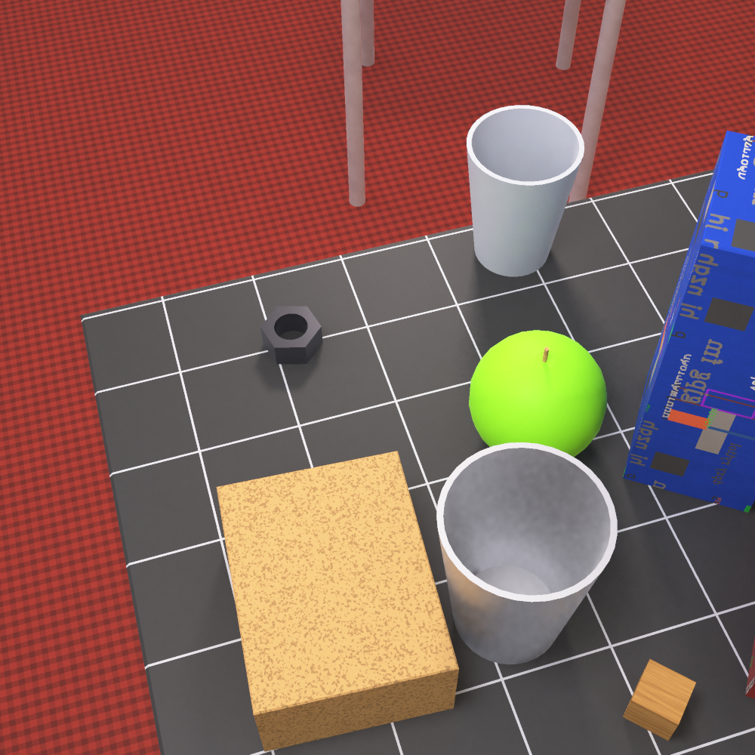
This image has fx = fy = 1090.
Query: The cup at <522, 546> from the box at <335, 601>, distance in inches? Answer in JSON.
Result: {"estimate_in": 4.3}
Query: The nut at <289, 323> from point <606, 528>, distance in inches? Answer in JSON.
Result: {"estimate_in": 10.4}
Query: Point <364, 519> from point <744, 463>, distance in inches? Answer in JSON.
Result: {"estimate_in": 7.9}
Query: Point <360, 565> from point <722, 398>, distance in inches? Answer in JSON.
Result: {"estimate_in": 7.7}
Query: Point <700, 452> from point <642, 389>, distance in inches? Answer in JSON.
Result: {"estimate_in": 3.4}
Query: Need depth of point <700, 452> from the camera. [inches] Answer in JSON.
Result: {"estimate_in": 22.5}
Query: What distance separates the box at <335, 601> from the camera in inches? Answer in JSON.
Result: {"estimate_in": 20.2}
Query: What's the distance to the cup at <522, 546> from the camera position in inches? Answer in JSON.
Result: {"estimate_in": 22.2}
